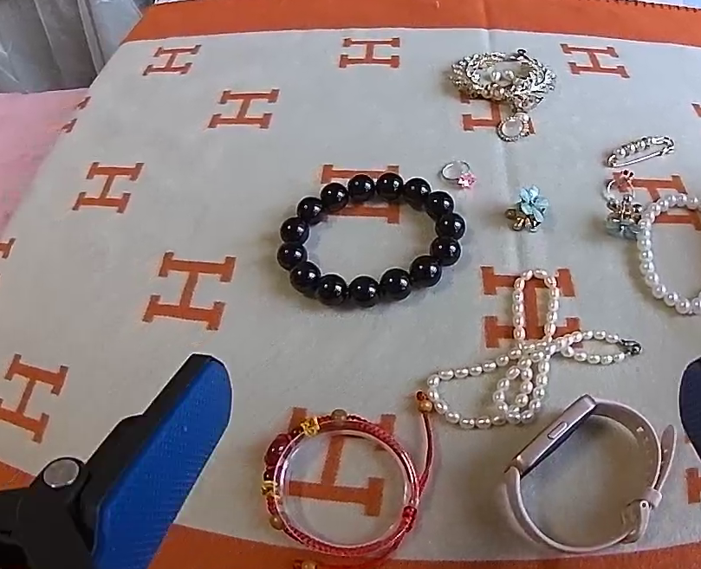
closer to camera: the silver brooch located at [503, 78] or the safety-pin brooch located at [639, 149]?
safety-pin brooch
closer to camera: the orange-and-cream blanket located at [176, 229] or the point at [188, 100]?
orange-and-cream blanket located at [176, 229]
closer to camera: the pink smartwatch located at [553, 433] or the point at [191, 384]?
point at [191, 384]
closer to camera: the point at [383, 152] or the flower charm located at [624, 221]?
flower charm located at [624, 221]
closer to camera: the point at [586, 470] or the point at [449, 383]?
point at [586, 470]
